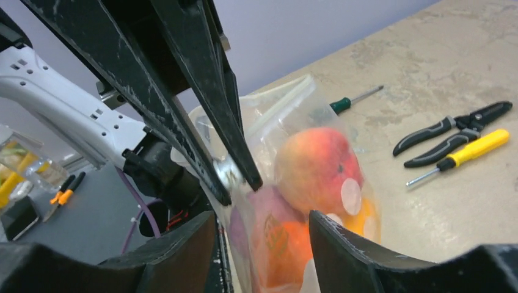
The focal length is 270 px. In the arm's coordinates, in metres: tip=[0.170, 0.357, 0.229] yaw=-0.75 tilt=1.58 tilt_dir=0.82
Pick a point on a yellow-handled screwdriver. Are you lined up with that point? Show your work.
Yellow-handled screwdriver: pixel (486, 143)
Going straight down, the gripper lands at: (259, 215)
Error right in the picture: about 0.239 m
Error up in the picture: about 0.168 m
Picture right, in the arm's axes = (cos(yaw), sin(yaw)) = (cos(-0.75), sin(-0.75)) = (0.732, -0.682)
Picture up, in the arm's axes = (-sin(yaw), cos(yaw)) = (0.682, 0.732)
Move = error right * picture right + error up * picture up = 0.239 * (0.732, -0.682) + 0.168 * (0.682, 0.732) = (0.290, -0.040) m
Goal = tip + move = (0.170, 0.357) + (0.290, -0.040) = (0.460, 0.317) m
Distance to move = sqrt(0.290^2 + (-0.040)^2) = 0.293 m
Lined up (within 0.02 m)? 0.293 >= 0.02, so no
